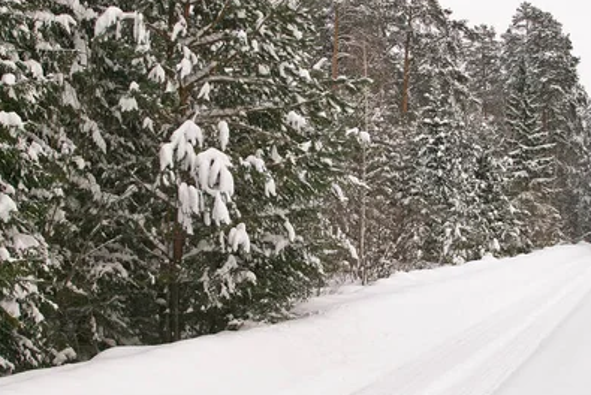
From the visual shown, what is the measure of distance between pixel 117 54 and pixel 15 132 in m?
2.01

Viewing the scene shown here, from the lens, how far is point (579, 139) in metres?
33.8

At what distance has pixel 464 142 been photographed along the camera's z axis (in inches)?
863

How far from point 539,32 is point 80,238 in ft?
114

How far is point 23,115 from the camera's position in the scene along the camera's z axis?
23.5 feet

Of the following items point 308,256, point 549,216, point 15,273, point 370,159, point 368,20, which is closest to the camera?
point 15,273

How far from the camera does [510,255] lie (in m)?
24.7

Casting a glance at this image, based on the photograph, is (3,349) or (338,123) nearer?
(3,349)

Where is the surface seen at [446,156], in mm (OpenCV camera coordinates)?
(6346, -1726, 20702)

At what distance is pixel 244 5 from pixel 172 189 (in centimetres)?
302

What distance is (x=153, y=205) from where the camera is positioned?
800cm

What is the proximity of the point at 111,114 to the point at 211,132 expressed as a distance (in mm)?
1764

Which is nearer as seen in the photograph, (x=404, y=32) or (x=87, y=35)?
(x=87, y=35)

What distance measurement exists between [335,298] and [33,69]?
7.00 metres

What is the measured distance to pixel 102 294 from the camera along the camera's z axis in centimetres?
839

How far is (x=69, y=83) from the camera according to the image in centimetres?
795

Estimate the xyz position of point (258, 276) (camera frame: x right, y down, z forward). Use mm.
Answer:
(-575, 1226, 7871)

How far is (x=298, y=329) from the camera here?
6844mm

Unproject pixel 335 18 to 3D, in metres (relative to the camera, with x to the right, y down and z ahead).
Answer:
(1.69, -7.41, 20.68)

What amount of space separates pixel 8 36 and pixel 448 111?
59.6 ft

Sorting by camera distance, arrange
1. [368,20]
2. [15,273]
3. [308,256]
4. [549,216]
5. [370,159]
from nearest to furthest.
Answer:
[15,273] → [308,256] → [370,159] → [368,20] → [549,216]

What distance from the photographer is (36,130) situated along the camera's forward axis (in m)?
7.73

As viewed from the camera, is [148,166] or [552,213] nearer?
[148,166]
